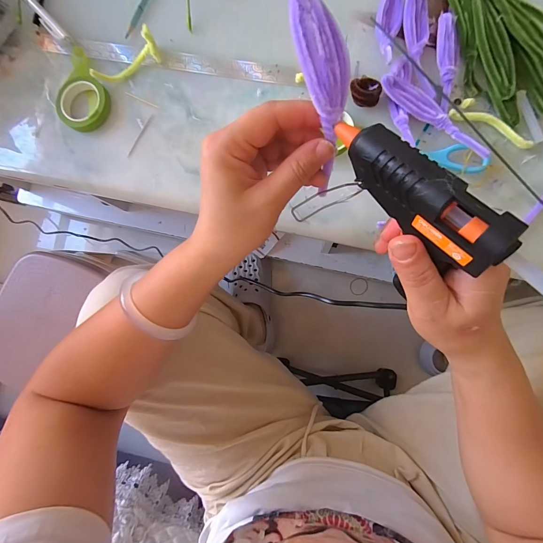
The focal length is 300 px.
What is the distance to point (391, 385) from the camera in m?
0.686

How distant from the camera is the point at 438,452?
0.385m

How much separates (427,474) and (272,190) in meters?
0.421

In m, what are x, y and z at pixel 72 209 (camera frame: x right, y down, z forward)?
(-0.538, -0.168, 0.798)

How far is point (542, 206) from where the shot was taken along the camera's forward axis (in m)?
0.289

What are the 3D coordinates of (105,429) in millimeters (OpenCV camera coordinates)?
(-143, 137, 257)

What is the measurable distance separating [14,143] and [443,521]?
0.698 m

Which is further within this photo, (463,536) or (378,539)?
(463,536)

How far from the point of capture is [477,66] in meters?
0.306

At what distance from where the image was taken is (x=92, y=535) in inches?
7.09

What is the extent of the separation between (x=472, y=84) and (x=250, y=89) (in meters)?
0.237

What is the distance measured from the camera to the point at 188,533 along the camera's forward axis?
0.489 metres

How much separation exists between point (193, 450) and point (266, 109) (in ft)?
1.238

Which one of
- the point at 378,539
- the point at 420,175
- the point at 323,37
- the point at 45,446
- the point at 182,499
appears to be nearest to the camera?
the point at 420,175

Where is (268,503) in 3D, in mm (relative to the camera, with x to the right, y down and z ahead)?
(-3, 265, 339)

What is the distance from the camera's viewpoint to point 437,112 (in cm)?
30.0

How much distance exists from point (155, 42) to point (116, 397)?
0.401m

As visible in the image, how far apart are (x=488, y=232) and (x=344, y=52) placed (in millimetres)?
128

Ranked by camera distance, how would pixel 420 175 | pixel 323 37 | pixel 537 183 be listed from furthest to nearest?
pixel 537 183 > pixel 323 37 > pixel 420 175

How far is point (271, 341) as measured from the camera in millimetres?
721

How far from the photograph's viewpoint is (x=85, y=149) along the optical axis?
359mm

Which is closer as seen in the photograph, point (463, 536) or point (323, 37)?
point (323, 37)

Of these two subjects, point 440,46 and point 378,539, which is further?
point 440,46
